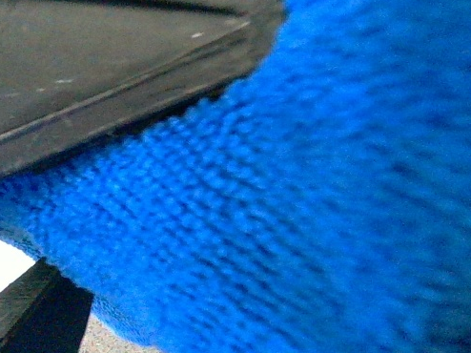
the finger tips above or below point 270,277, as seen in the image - above
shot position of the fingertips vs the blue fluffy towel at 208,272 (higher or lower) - higher
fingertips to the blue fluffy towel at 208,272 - 4.1 cm
